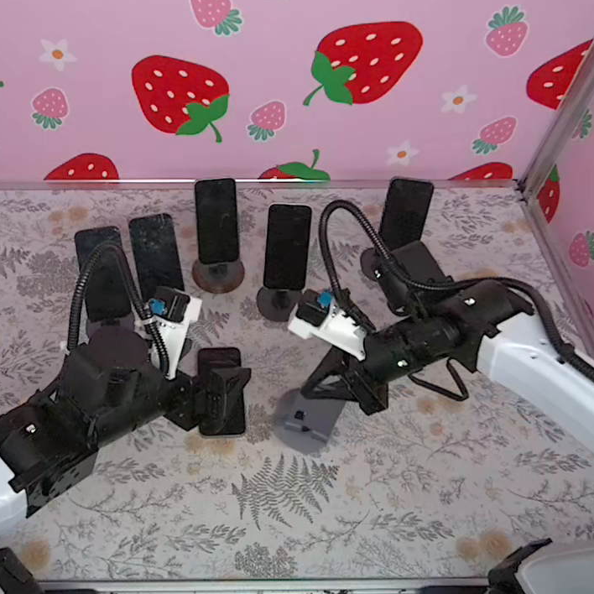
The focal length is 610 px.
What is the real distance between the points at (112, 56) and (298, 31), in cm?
32.0
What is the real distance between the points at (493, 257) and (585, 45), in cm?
38.9
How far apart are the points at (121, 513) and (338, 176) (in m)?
0.764
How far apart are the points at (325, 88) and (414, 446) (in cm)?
62.0
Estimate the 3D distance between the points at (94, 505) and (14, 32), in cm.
75.1
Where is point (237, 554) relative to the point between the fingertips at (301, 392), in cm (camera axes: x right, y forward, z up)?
-7.8, 4.3, -22.4
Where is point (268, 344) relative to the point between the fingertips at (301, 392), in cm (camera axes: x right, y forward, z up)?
-1.7, 24.1, 2.0
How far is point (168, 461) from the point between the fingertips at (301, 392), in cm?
25.0
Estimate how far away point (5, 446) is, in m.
0.540
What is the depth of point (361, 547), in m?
0.816
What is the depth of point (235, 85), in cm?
110.5
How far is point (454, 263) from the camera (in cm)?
111.1
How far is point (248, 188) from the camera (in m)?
1.234
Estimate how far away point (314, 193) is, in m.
1.230
